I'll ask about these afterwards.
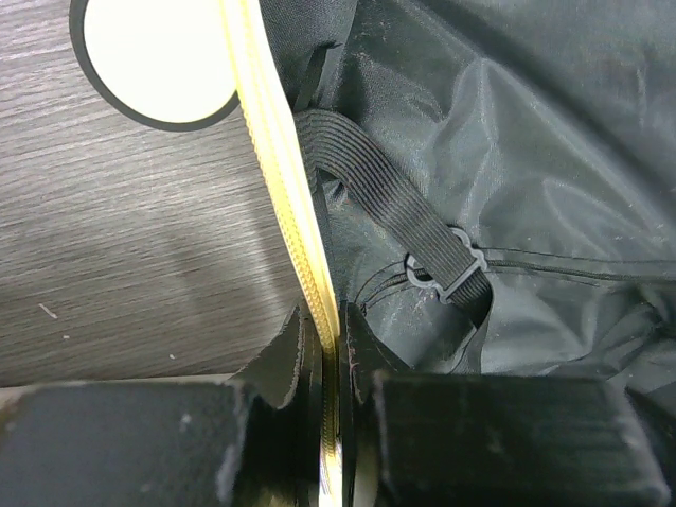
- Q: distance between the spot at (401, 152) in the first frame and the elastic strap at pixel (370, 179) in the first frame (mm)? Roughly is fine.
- Approximately 20 millimeters
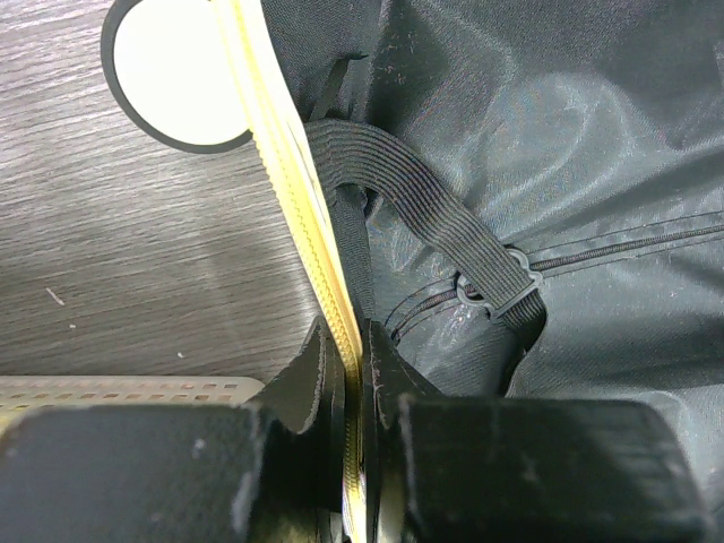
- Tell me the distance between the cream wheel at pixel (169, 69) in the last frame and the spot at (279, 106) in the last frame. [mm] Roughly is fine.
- Approximately 118 millimeters
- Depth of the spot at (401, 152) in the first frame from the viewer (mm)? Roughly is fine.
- Approximately 196 millimeters
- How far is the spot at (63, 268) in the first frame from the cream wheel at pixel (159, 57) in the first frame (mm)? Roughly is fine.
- Approximately 115 millimeters
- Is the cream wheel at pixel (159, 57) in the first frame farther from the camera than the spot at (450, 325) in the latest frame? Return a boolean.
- False
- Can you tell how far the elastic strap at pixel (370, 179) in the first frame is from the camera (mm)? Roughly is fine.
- Approximately 193 millimeters
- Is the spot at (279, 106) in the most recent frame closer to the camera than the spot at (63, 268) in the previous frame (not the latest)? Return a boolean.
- True
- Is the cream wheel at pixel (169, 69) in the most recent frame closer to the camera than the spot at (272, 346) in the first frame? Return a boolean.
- False
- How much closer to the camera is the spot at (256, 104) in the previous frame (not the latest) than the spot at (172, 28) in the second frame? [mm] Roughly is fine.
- 89 millimeters
